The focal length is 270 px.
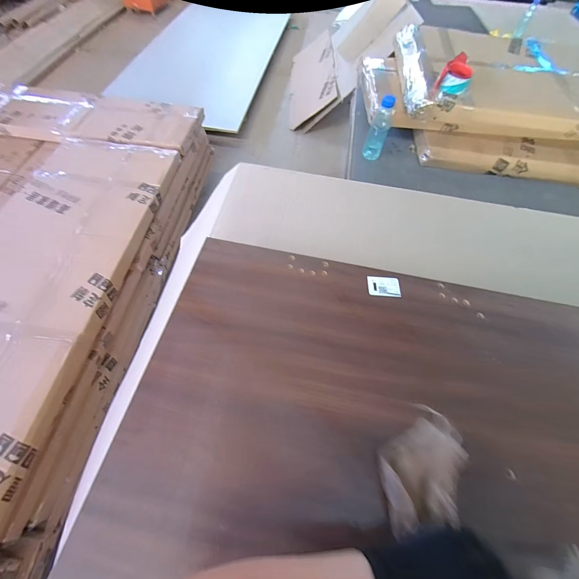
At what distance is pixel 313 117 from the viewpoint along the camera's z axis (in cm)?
191.4

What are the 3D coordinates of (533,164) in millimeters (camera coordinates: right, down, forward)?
(816, -418, 896)

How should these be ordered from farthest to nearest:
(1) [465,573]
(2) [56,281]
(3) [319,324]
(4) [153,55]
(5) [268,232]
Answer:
(4) [153,55] → (2) [56,281] → (5) [268,232] → (3) [319,324] → (1) [465,573]

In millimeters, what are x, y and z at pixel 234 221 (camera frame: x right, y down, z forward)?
(-159, -196, 767)

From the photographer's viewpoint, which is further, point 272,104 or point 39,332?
point 272,104

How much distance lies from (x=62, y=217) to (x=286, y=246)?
963 mm

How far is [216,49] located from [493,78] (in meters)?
1.95

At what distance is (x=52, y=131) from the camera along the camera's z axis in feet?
4.28

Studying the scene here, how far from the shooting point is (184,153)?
4.448 ft

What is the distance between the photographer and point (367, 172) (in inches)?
37.24

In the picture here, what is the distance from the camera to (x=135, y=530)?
0.32m

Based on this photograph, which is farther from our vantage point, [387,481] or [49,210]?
[49,210]

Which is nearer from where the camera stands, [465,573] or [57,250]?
[465,573]

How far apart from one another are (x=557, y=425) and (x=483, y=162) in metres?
0.85

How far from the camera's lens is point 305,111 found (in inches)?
77.76

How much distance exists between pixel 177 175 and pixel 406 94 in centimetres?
103.6

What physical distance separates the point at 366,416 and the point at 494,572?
19.5 centimetres

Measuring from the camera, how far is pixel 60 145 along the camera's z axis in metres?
1.26

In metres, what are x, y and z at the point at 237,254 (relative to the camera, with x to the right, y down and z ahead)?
(-0.101, -0.068, 0.524)

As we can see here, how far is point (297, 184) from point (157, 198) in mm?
751

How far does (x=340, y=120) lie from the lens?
1849 millimetres

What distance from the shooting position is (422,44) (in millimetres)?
988

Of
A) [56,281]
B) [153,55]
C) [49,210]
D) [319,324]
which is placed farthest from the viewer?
[153,55]
